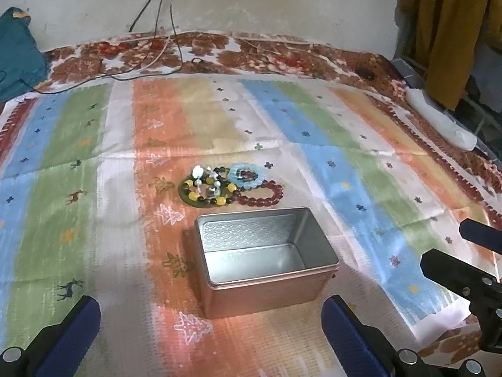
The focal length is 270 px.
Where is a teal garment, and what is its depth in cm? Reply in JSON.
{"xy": [4, 71], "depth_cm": 61.4}
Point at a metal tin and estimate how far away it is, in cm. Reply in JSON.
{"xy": [266, 260], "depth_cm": 34.0}
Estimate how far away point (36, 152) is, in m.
0.462
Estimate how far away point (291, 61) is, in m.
0.906
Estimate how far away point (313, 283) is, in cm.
27.4
